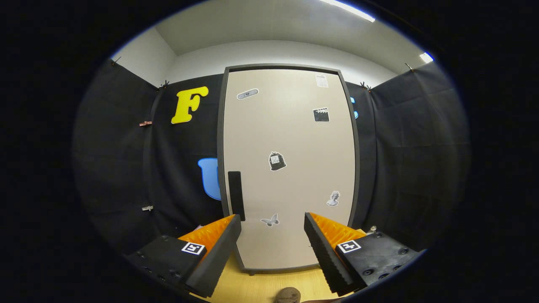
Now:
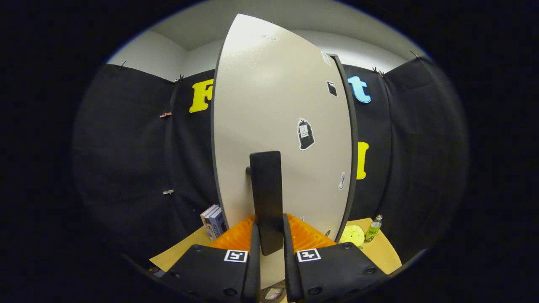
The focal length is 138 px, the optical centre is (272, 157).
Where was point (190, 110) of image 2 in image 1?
[172, 121]
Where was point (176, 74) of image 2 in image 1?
[161, 79]
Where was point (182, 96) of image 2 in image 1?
[165, 104]
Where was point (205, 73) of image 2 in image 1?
[192, 81]
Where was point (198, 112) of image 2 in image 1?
[180, 124]
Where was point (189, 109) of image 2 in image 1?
[171, 119]
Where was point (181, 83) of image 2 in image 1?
[165, 90]
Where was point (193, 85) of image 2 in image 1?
[178, 93]
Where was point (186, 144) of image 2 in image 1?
[165, 154]
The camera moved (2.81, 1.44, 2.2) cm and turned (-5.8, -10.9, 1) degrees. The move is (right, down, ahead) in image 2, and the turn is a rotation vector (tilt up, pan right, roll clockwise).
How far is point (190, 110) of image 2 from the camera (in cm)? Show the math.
In image 1: (172, 121)
Lens distortion: too large to triangulate
Estimated depth ≈ 92.1 cm
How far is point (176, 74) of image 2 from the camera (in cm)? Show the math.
In image 1: (161, 79)
Lens distortion: too large to triangulate
Estimated depth ≈ 91.9 cm
